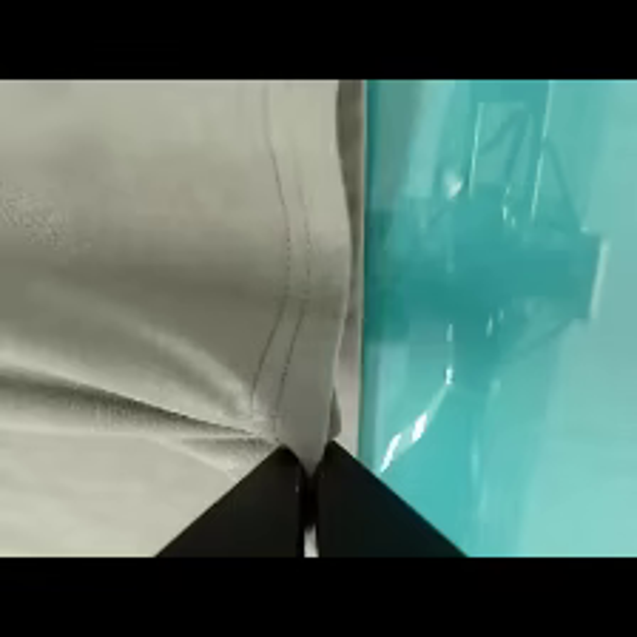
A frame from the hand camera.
<question>How far away from the viewer does the surface at (345,530) sit?</question>
<answer>Around 0.118 m</answer>
<question>The surface at (342,453) vs the surface at (237,499): how much deeper into the scene is the first?</question>
<answer>Around 0.026 m</answer>
<question>The surface at (291,518) is how far from the camera?</question>
<answer>Around 0.117 m</answer>
<question>How much distance separates the camera from the surface at (413,521)?</question>
<answer>Around 0.119 m</answer>
<question>Please report the distance between the lens and the surface at (368,510).</question>
<answer>Around 0.123 m</answer>
<question>Determine the distance from the surface at (365,533) to the surface at (291,518).</question>
<answer>Around 0.013 m</answer>
